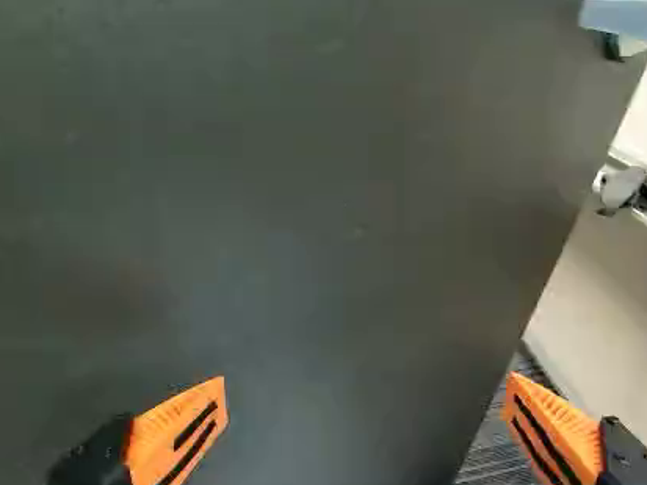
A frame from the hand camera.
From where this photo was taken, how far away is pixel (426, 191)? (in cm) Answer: 27.1
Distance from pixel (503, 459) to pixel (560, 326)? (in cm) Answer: 45.6
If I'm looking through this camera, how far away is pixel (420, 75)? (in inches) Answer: 8.8
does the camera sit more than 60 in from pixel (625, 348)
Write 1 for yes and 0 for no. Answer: 0
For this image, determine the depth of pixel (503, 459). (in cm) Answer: 89.2
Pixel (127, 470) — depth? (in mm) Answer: 112
